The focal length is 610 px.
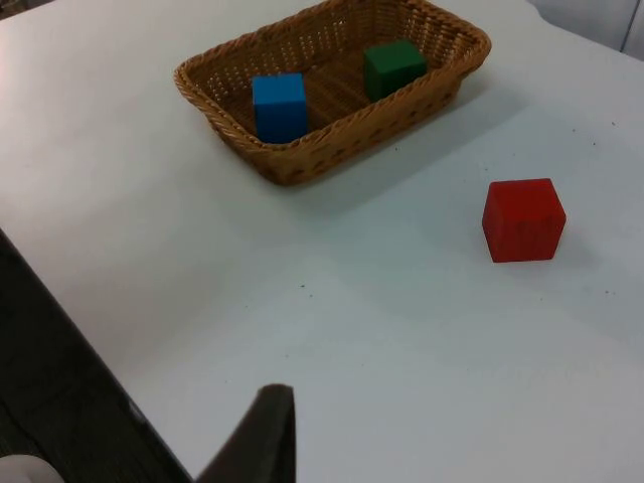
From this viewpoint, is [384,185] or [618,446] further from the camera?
[384,185]

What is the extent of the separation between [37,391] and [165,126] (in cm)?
92.0

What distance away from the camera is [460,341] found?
466mm

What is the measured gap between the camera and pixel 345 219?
55.8cm

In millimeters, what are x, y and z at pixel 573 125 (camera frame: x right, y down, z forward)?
(260, -138, 639)

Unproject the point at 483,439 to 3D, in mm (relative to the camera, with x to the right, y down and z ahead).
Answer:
(109, 121, 414)

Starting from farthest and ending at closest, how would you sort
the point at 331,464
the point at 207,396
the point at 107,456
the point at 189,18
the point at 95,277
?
1. the point at 107,456
2. the point at 189,18
3. the point at 95,277
4. the point at 207,396
5. the point at 331,464

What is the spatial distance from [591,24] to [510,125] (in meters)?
0.243

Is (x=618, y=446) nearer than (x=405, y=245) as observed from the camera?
Yes

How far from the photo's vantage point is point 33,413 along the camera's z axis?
1.306 m

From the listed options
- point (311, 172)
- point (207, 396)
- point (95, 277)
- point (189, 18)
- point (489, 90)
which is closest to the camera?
point (207, 396)

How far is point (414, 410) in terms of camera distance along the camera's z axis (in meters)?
0.429

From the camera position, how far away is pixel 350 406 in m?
0.433

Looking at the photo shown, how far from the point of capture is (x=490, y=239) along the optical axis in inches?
20.42

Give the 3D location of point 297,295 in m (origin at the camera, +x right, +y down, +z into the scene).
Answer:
(-0.019, 0.030, 0.501)

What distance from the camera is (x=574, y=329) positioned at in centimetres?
47.0

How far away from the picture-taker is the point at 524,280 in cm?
50.4

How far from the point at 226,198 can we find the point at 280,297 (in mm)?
133

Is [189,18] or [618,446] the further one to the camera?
[189,18]

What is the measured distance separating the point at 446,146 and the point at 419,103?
2.03 inches

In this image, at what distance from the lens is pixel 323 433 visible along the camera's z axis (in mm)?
421

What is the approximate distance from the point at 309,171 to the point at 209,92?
158mm

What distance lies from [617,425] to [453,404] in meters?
0.108
